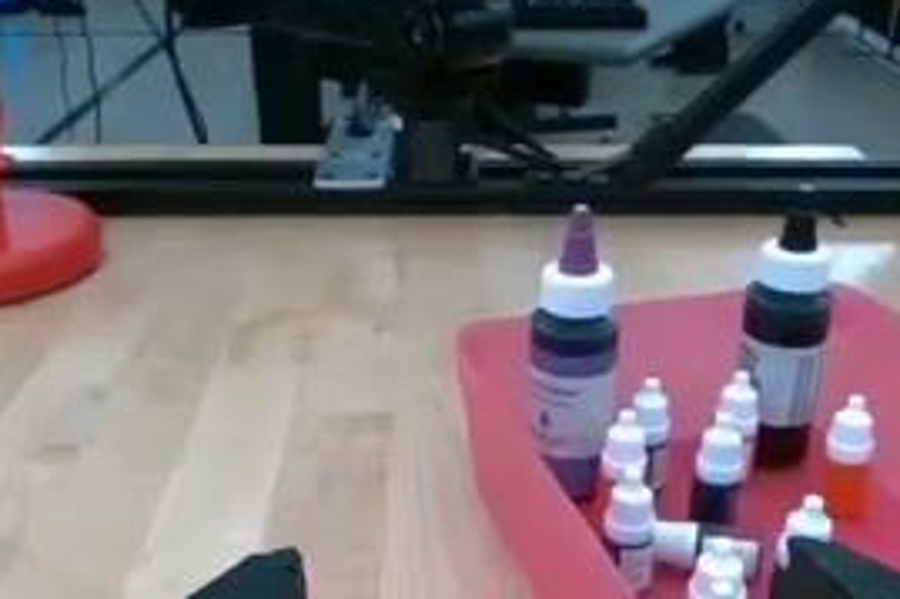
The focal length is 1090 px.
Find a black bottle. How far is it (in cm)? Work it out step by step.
Location: (794, 286)
Edges: (772, 467), (797, 214)
Span in pixels = sqrt((797 - 772)**2 + (467 - 214)**2) = 254 px
Physical span ~ 10.9 cm
Distance = focal length * physical span / span in pixels = 1090 * 10.9 / 254 = 46.8 cm
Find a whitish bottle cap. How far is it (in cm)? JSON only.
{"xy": [851, 419], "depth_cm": 42.7}
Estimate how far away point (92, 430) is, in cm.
51.1
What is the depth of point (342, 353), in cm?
58.1
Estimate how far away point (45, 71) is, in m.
3.36
